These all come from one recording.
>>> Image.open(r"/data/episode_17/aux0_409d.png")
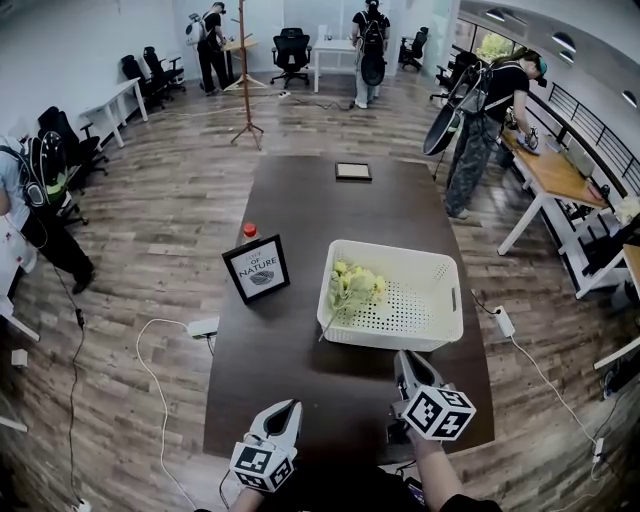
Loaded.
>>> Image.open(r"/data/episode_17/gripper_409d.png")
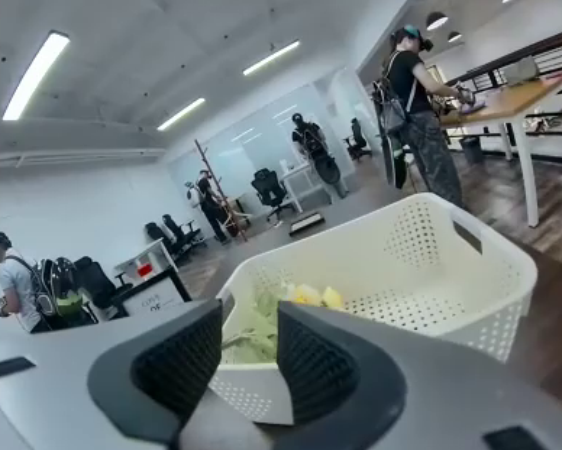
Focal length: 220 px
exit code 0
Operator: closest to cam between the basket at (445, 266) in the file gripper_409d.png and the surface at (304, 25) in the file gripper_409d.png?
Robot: The basket at (445, 266) in the file gripper_409d.png
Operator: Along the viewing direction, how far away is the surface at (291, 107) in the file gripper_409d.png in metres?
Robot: 4.53 metres
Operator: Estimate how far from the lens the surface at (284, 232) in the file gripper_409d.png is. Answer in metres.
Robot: 0.96 metres
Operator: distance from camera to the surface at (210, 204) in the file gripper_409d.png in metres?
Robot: 4.72 metres
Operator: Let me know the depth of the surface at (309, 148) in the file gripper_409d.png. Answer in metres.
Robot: 3.29 metres
